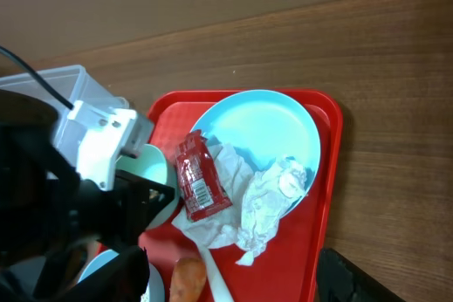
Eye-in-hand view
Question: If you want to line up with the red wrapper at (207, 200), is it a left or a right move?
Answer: left

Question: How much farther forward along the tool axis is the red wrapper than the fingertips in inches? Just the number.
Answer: 8.2

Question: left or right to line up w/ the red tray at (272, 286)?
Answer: right

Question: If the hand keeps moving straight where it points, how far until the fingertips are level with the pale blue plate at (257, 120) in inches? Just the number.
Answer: 11.6

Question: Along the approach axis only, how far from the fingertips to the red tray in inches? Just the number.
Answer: 5.7

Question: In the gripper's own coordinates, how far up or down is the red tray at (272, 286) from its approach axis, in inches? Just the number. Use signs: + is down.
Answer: 7.1

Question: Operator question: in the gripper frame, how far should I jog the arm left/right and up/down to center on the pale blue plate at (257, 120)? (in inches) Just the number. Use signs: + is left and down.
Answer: -1.3, 1.7

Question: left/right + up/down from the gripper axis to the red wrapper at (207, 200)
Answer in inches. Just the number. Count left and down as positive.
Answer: 1.1, 4.4

